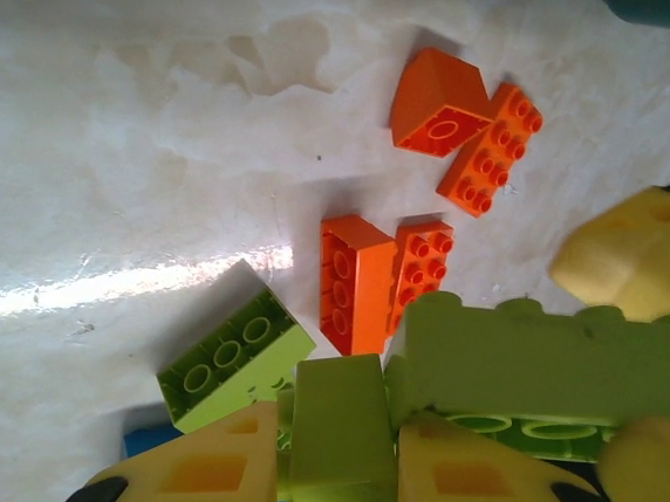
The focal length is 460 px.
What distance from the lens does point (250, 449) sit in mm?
71

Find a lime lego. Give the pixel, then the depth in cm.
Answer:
(554, 359), 7.6 cm

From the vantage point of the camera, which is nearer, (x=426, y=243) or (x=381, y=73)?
(x=381, y=73)

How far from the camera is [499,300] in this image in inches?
12.59

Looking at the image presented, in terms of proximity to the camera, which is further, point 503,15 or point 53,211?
point 503,15

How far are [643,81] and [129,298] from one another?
0.327 meters

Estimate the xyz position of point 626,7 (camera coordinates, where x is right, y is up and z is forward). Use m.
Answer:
(0.145, 0.121, 0.230)

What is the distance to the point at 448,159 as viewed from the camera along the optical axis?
23.6cm

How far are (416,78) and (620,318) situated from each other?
0.139 metres

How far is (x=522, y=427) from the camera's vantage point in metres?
0.079

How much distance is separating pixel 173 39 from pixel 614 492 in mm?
165

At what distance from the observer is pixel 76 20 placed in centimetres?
13.6

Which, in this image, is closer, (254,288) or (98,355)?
(98,355)

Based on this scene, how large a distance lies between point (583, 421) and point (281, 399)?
53 mm

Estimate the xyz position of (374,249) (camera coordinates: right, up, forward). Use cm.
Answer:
(1.6, 0.0, 19.3)

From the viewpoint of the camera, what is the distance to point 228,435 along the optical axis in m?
0.076

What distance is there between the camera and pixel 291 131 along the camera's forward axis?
0.608 feet

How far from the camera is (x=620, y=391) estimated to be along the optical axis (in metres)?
0.074
